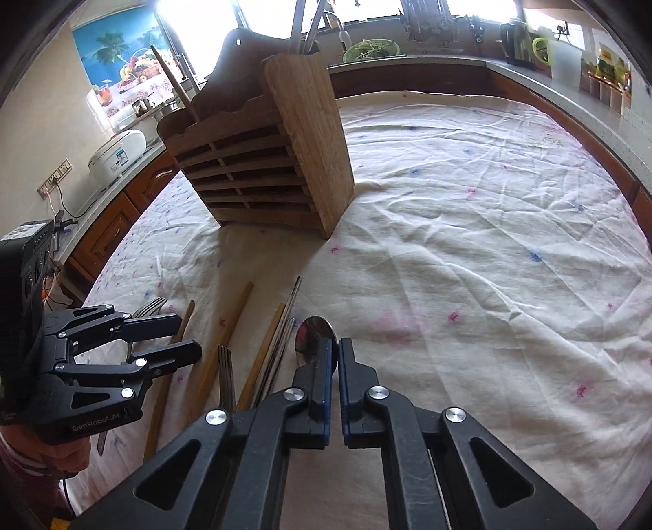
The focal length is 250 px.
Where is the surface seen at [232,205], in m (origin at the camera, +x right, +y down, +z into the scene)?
(-0.094, -0.071, 0.219)

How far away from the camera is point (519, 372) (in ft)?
0.315

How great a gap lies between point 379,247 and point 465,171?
0.130m

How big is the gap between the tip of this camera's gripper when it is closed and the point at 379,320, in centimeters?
3.1

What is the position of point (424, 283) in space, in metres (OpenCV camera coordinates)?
(0.056, 0.002, 0.146)

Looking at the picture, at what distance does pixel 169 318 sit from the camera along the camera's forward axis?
0.172m

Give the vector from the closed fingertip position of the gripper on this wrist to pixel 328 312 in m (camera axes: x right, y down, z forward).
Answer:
(-0.003, -0.017, 0.024)

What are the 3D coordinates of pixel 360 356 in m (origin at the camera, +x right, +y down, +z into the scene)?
(0.015, 0.042, 0.131)

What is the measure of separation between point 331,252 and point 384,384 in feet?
0.331

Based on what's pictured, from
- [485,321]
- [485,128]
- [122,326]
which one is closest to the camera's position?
[485,321]

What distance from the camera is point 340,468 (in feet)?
0.315

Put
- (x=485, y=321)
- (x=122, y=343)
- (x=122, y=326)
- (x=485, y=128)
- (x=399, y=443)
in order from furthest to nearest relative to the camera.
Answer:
(x=485, y=128) → (x=122, y=343) → (x=122, y=326) → (x=485, y=321) → (x=399, y=443)

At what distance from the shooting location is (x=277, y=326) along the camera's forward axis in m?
0.155

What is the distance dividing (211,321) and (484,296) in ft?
0.612

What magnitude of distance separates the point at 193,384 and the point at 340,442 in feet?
0.351

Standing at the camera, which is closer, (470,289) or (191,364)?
(470,289)

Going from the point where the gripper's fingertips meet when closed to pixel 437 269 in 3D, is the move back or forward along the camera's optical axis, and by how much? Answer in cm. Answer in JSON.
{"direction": "forward", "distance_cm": 1.9}

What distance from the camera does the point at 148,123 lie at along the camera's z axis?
111.4cm

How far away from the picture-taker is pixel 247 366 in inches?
5.64

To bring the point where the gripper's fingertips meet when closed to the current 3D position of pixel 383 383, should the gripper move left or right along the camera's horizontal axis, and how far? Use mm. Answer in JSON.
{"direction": "right", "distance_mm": 26}

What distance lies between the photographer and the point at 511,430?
81 mm

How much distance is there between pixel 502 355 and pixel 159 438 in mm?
226

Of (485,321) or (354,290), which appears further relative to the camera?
(354,290)

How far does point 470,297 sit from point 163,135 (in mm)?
278

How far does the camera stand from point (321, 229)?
189 millimetres

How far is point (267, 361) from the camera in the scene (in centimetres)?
14.2
